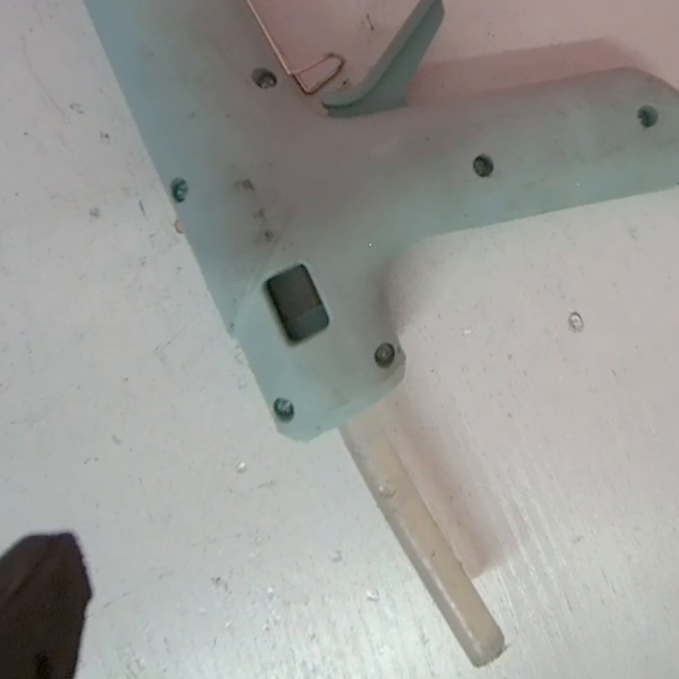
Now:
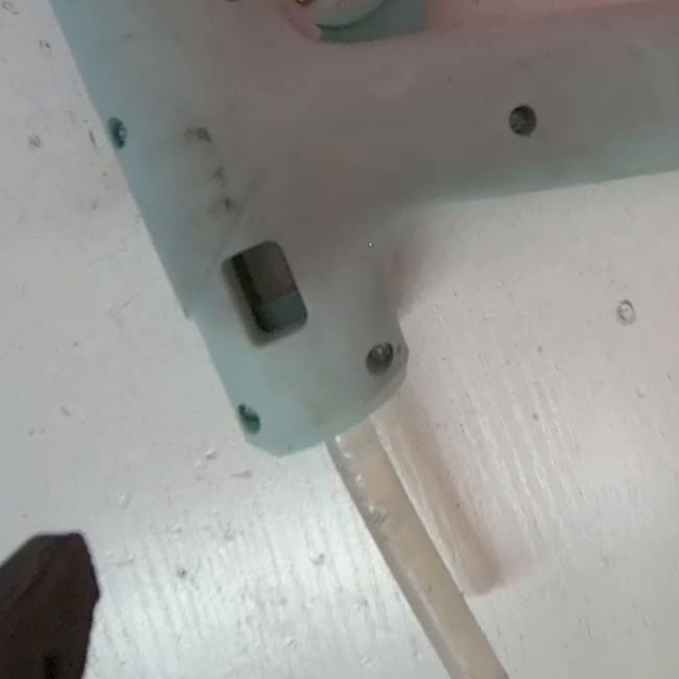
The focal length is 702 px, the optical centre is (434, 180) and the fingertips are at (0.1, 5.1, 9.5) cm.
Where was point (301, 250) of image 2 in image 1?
[322, 271]
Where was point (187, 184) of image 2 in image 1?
[236, 222]
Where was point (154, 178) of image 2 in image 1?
[209, 219]
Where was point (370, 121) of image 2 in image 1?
[370, 172]
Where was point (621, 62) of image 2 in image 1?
[552, 120]
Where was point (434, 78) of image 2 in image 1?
[415, 138]
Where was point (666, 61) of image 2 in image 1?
[586, 118]
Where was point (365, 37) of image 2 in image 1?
[361, 112]
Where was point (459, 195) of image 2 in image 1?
[439, 228]
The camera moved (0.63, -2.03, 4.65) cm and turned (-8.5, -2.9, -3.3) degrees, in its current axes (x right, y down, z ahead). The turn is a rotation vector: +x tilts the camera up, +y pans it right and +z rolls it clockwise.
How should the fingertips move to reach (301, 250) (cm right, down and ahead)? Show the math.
Same point in image 1: (322, 271)
Lens distortion: small
With the camera's turn undone = (322, 271) rotated by (8.5, 2.9, 3.3) degrees = (357, 161)
Parallax in y = 161 - 250 = -89 px
Pixels from centre = 161 - 180 = -19 px
Depth = (focal length * move down - pixels from centre * move ahead) / parallax = (702 * (-2.03) - (-19) * 4.65) / (-89) = (-1425.06 - (-88.35)) / (-89) = -1336.71 / (-89) = 15.0 cm
Right of the camera = (x - centre x) * depth / focal length = (301 - 434) * 15.0 / 702 = -2.8 cm
Down from the camera = (y - centre y) * depth / focal length = (250 - 180) * 15.0 / 702 = 1.5 cm
Offset = (right, down, depth) - fingertips = (-2.8, 1.5, 15.0) - (0.1, 5.1, 9.5) = (-2.9, -3.6, 5.5) cm
Between the fingers? no
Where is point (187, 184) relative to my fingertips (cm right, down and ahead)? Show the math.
Same point in image 1: (236, 222)
Lens distortion: small
With the camera's turn undone = (236, 222) rotated by (8.5, 2.9, 3.3) degrees = (274, 107)
Parallax in x = 274 - 187 = 87 px
Pixels from centre = 274 - 434 = -160 px
Depth = (focal length * move right - pixels from centre * move ahead) / parallax = (702 * 0.63 - (-160) * 4.65) / 87 = (442.26 - (-744)) / 87 = 1186.26 / 87 = 13.6 cm
Right of the camera = (x - centre x) * depth / focal length = (187 - 434) * 13.6 / 702 = -4.8 cm
Down from the camera = (y - centre y) * depth / focal length = (184 - 180) * 13.6 / 702 = 0.1 cm
Offset = (right, down, depth) - fingertips = (-4.8, 0.1, 13.6) - (0.1, 5.1, 9.5) = (-4.9, -5.0, 4.1) cm
Between the fingers? no
